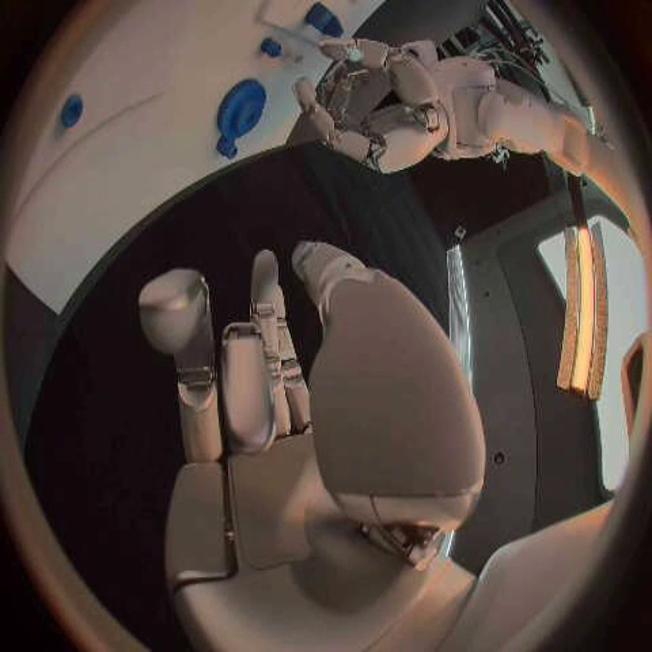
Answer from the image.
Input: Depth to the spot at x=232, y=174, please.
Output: Looks like 19.2 centimeters.
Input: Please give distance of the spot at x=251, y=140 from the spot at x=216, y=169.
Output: About 5.8 centimeters, straight-line.
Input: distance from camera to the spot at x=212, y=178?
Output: Approximately 17.0 centimeters.
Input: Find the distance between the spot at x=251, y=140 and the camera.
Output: Approximately 18.2 centimeters.
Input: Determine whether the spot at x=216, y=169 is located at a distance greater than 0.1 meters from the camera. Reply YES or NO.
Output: YES
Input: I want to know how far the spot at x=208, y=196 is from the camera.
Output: Estimated at 17.1 centimeters.
